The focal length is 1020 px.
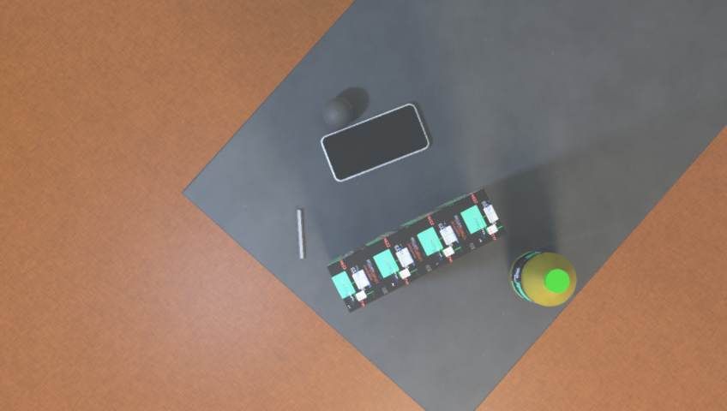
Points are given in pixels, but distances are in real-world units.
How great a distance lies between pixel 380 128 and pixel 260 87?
99.1cm

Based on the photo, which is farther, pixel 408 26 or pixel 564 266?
pixel 408 26

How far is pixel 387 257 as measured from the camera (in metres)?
1.161

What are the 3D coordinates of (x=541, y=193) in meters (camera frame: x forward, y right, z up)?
(1.447, 0.252, 0.016)

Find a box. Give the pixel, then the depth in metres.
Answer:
[415, 249], 1.161 metres

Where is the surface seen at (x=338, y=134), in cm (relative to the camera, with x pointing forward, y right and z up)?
(143.8, -3.6, 10.1)

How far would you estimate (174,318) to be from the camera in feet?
7.745

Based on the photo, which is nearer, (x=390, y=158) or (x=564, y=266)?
(x=564, y=266)

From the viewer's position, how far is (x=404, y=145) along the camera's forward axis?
4.719ft

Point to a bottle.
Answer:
(543, 277)

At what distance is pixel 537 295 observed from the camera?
4.327ft

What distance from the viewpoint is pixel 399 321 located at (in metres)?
1.439

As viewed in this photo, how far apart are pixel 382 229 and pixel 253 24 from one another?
1084 mm

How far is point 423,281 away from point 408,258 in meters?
0.286

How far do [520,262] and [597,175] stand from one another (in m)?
0.178

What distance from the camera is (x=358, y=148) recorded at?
4.716ft

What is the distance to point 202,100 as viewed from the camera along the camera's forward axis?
7.798ft

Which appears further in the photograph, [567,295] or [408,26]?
[408,26]

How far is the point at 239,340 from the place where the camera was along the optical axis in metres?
2.361
